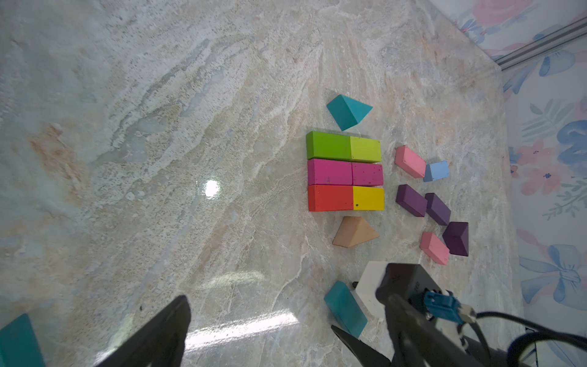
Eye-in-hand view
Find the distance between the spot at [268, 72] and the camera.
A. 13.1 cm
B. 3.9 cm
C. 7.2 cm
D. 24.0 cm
D.

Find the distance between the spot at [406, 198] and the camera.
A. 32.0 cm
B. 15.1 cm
A.

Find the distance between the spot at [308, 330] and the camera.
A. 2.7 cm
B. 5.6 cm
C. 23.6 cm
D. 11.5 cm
C.

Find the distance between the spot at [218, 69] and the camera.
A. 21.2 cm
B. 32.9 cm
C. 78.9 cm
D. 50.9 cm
A.

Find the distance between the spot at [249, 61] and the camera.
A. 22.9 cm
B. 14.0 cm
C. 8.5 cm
A.

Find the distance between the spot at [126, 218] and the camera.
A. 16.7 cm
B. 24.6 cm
A.

